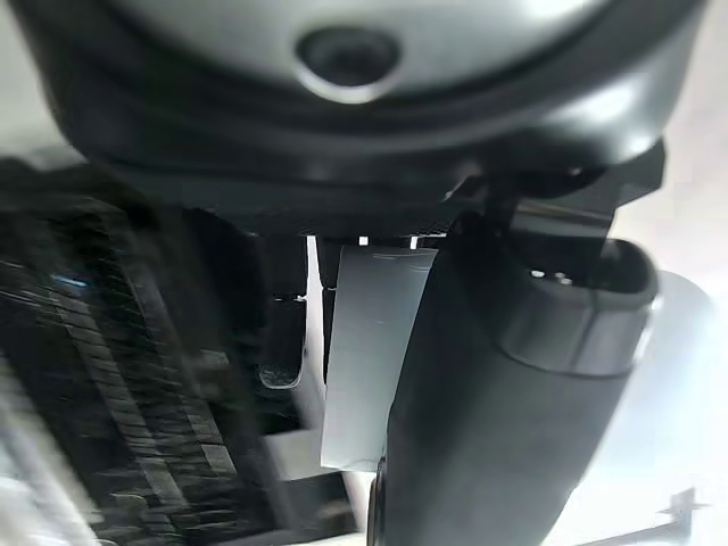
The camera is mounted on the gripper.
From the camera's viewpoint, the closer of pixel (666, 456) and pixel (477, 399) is pixel (477, 399).
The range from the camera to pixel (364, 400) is 113 millimetres.
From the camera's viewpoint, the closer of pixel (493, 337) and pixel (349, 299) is pixel (493, 337).
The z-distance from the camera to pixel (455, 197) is 72 millimetres.
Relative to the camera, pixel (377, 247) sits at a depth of 110 millimetres.
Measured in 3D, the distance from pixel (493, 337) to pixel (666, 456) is 70 millimetres.
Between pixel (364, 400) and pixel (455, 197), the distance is 72 millimetres.
